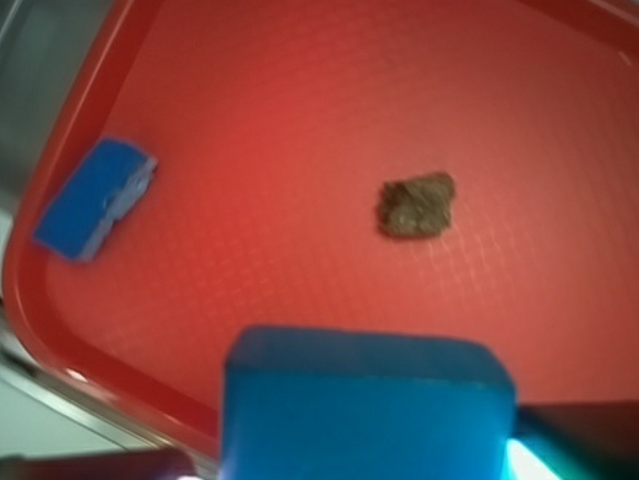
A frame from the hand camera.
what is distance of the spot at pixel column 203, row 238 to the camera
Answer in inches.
10.0 in
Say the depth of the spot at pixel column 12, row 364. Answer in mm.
260 mm
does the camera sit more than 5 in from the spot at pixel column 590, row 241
yes
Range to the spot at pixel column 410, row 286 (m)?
0.240 m
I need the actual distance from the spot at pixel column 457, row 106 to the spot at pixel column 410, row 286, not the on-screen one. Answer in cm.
9.5 cm
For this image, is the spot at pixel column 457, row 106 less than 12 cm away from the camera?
no
